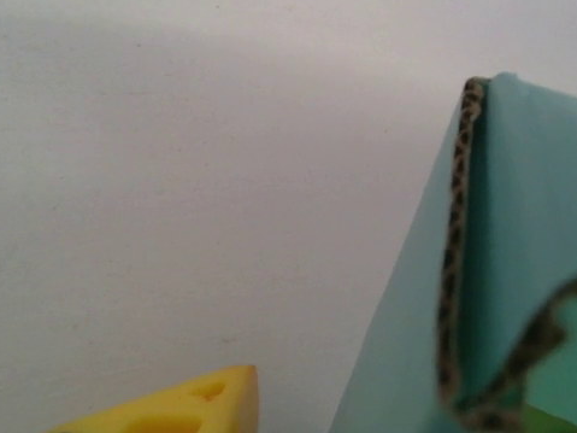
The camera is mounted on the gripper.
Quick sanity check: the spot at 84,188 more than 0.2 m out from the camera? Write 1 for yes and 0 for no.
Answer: 0
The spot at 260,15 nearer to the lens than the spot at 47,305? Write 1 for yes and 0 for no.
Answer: 0
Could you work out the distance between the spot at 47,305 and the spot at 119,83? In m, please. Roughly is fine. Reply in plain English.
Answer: Straight-line distance, the spot at 47,305 to the spot at 119,83: 0.06 m.
